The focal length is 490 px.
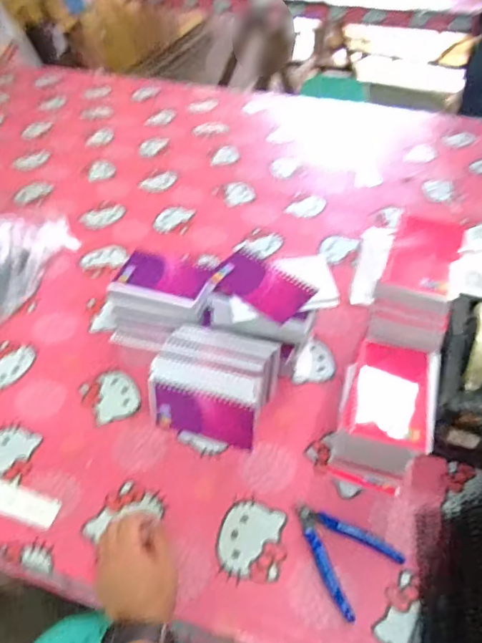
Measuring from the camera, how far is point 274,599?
494 millimetres

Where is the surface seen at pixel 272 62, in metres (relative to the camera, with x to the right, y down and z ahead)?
(0.155, -1.261, 2.375)

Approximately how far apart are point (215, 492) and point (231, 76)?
2301mm

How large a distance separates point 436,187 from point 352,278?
344 millimetres

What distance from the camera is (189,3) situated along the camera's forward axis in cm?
216.0

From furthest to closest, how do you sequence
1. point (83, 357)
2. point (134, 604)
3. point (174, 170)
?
1. point (174, 170)
2. point (83, 357)
3. point (134, 604)

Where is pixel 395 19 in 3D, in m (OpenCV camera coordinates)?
(0.619, -1.211, 1.956)

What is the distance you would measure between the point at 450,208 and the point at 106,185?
69.0 centimetres

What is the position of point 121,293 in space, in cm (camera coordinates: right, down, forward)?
(-16.9, -3.9, 68.5)

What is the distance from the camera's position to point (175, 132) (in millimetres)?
1180

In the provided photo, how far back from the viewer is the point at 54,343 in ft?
2.401

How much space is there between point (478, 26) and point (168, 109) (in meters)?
1.239

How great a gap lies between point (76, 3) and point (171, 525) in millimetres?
1996

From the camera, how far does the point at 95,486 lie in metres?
0.578

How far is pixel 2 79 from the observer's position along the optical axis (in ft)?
4.768

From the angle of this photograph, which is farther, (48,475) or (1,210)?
(1,210)

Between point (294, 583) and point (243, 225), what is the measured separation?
615 mm

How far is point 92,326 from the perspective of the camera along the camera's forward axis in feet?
2.475

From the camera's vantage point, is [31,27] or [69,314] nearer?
[69,314]

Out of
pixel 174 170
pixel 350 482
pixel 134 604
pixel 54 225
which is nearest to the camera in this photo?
pixel 134 604

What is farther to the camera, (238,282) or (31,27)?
(31,27)

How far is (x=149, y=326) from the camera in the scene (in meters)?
0.693

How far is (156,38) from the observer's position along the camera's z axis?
7.369 feet
